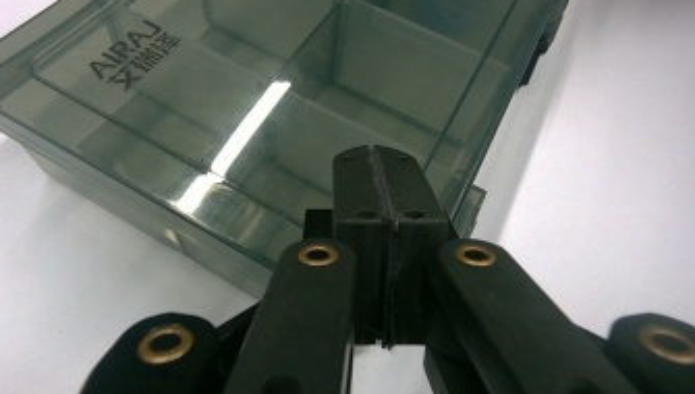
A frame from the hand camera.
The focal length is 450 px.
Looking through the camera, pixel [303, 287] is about 7 cm away.
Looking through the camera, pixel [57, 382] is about 12 cm away.
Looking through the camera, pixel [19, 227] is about 14 cm away.
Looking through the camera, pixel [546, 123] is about 20 cm away.
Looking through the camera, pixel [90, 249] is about 14 cm away.
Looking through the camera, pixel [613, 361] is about 6 cm away.
